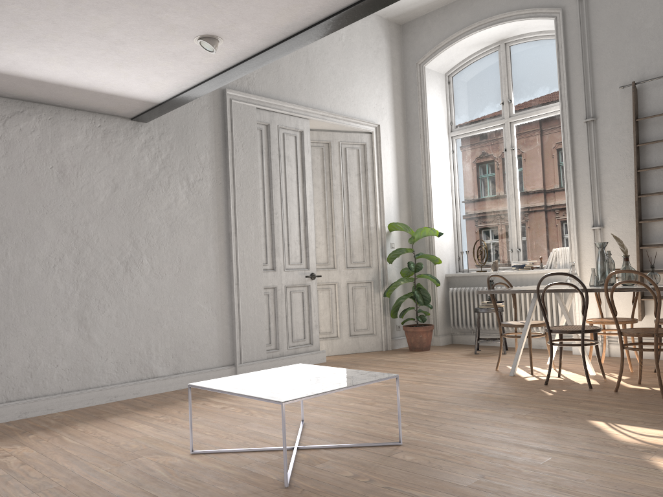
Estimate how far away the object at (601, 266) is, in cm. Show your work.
Opposite edges: (601, 241), (601, 285)
Real size ≈ 39.0 cm
Size in pixels = 285 − 241 = 44 px
Focal length ≈ 570 px
Depth = focal length × real size / size in pixels = 570 × 39.0 / 44 = 505.2 cm
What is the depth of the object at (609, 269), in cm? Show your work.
Opposite edges: (608, 250), (612, 285)
Real size ≈ 30.2 cm
Size in pixels = √((612 − 608)² + (285 − 250)²) = 35 px
Depth = focal length × real size / size in pixels = 570 × 30.2 / 35 = 491.8 cm
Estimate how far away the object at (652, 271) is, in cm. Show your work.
Opposite edges: (655, 253), (659, 282)
Real size ≈ 24.3 cm
Size in pixels = √((659 − 655)² + (282 − 253)²) = 29 px
Depth = focal length × real size / size in pixels = 570 × 24.3 / 29 = 477.6 cm
